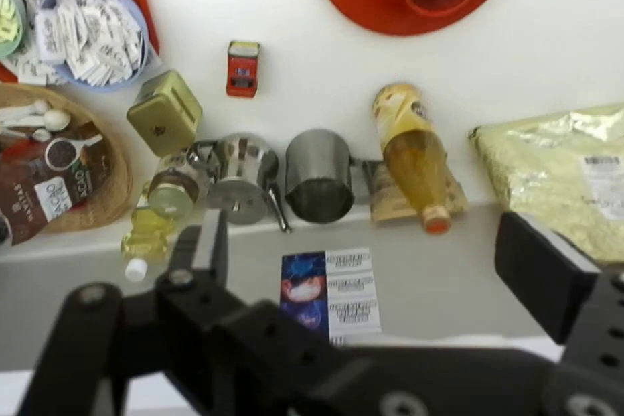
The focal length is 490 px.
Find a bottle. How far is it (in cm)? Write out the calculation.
Position in the image: (414, 152)
Edge pixels: (389, 171), (442, 147)
Size in the image = √((442 - 389)² + (171 - 147)²) = 58 px
Actual size ≈ 7.2 cm
Distance = focal length × actual size / size in the image = 490 × 7.2 / 58 = 60.8 cm
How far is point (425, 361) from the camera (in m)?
0.093
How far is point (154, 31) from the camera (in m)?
0.713
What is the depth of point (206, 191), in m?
0.806
